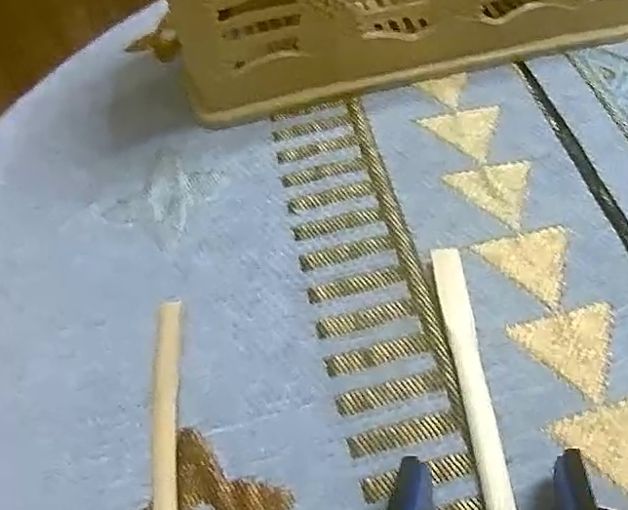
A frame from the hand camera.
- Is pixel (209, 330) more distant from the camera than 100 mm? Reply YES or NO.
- YES
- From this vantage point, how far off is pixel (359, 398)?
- 141 mm
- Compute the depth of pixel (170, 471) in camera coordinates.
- 140 mm
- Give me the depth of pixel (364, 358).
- 147 mm
